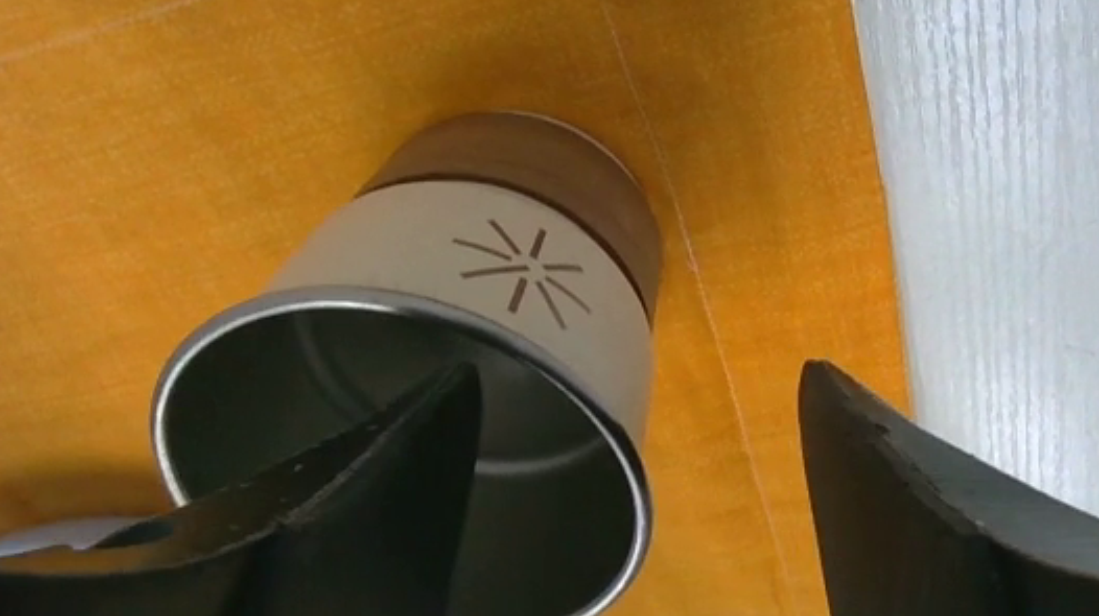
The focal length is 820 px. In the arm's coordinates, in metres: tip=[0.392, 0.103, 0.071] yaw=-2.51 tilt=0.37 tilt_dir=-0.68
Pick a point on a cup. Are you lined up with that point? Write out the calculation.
Cup: at (498, 247)
Spot straight below the gripper: (637, 374)
Offset right in the picture: about -0.021 m
Offset up in the picture: about 0.030 m
Picture right, in the arm's axes = (cos(yaw), sin(yaw)) = (cos(-2.51), sin(-2.51)) = (-0.807, -0.590)
Picture up, in the arm's axes = (-sin(yaw), cos(yaw)) = (0.590, -0.807)
Move = offset right * picture right + offset up * picture up = -0.021 * (-0.807, -0.590) + 0.030 * (0.590, -0.807) = (0.035, -0.012) m
Target = tip + move = (0.392, 0.103) + (0.035, -0.012) = (0.427, 0.091) m
Length of the move = sqrt(0.035^2 + (-0.012)^2) = 0.037 m
Lined up (within 0.02 m)? 0.037 >= 0.02, so no
